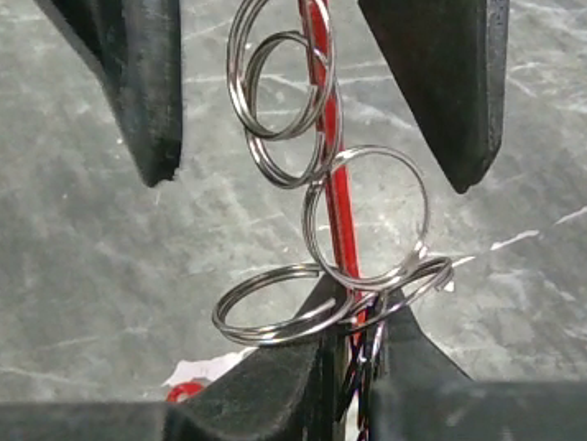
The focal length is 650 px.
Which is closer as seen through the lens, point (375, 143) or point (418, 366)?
point (418, 366)

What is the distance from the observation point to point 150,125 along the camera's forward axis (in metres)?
0.102

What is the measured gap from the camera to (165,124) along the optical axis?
0.102 meters

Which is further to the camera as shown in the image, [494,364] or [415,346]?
[494,364]

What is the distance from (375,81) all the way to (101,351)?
22.4 centimetres

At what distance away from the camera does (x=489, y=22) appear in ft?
0.420

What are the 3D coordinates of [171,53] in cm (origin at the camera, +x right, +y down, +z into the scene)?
(-1.8, -2.6, 10.2)

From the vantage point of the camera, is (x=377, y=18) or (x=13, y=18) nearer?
(x=377, y=18)

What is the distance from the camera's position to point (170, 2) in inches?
4.01

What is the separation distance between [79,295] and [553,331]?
0.247 meters

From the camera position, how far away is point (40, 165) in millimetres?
393

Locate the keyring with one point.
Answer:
(364,214)

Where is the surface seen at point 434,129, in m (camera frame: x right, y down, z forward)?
(0.031, -0.020, 0.139)

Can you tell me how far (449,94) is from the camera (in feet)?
0.440

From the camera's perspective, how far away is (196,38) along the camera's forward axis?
0.434 meters

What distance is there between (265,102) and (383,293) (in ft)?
0.962

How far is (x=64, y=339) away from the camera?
34.2 centimetres

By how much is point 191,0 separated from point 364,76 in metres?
0.133
